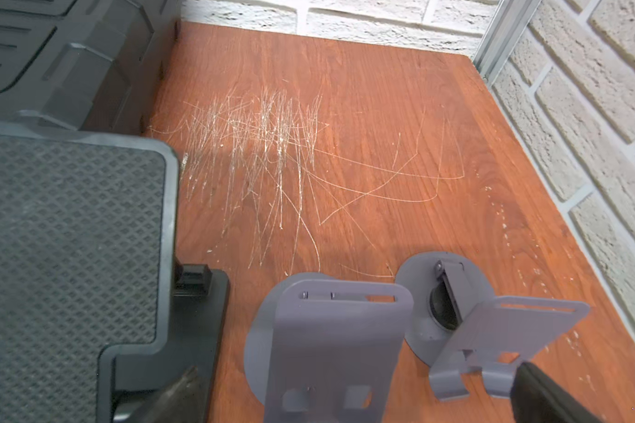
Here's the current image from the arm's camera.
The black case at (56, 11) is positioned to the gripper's left.
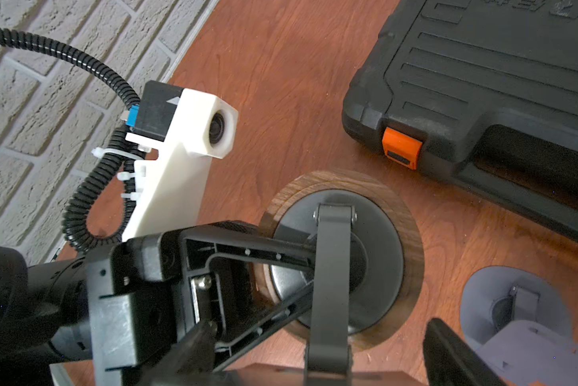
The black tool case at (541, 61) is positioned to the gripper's right.
